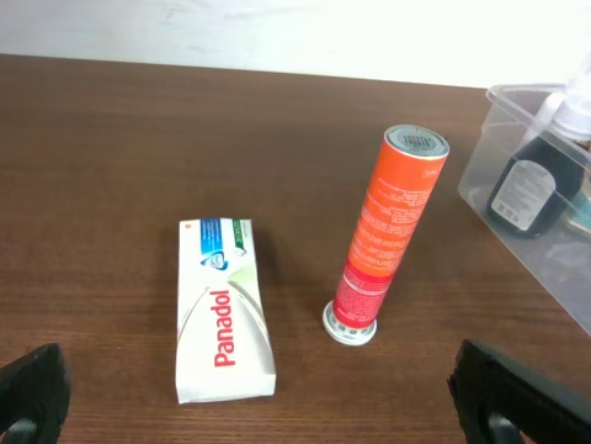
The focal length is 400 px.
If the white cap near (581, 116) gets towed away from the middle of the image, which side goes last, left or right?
left

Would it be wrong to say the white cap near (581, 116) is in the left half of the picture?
yes

